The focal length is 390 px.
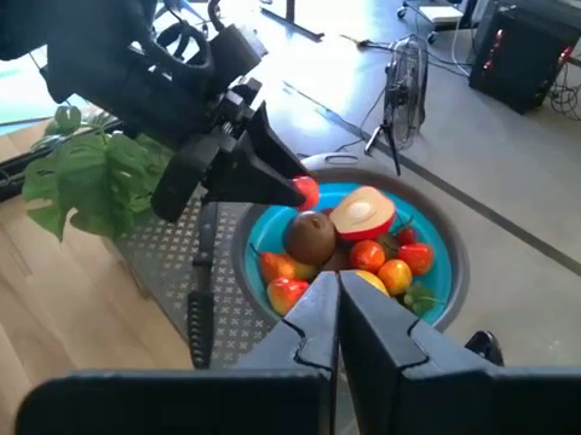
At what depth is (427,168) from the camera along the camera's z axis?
2.041m

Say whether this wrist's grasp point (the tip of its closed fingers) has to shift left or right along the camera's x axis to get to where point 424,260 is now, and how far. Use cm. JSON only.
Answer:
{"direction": "right", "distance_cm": 10.4}

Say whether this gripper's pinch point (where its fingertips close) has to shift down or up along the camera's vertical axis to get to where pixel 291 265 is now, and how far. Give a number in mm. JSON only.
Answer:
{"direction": "down", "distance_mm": 24}

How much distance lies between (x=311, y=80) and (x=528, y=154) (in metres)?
1.418

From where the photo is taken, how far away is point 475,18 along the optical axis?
3.024 metres

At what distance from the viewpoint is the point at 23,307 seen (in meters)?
0.517

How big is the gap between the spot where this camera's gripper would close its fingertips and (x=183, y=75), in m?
0.221

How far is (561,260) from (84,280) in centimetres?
184.5

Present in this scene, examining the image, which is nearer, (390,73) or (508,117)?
(390,73)

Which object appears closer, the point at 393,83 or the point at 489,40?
the point at 393,83

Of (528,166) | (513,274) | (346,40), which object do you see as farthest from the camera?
(346,40)

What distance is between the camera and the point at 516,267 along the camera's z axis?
162.9 cm

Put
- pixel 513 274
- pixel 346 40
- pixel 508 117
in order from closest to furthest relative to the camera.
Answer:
pixel 513 274 → pixel 508 117 → pixel 346 40

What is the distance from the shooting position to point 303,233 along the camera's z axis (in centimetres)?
34.8

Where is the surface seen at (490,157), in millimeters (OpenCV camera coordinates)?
(1111, -333, 2124)

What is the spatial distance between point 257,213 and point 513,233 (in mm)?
1749

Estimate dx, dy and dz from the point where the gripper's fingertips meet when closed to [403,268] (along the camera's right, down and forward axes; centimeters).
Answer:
(8.3, 2.6, 22.7)

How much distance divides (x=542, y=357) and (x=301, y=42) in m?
2.611

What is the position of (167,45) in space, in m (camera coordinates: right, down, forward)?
(-0.086, -0.121, 0.277)

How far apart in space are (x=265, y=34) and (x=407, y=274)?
3150 mm

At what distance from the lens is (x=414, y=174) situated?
200.7cm

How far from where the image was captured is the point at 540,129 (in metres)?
2.329

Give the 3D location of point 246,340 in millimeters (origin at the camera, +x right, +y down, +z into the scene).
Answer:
(-39, 110, 352)

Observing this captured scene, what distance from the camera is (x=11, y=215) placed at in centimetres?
62.0

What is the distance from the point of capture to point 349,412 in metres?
0.314

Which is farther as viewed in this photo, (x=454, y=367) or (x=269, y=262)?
(x=269, y=262)

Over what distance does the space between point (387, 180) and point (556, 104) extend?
2.779 meters
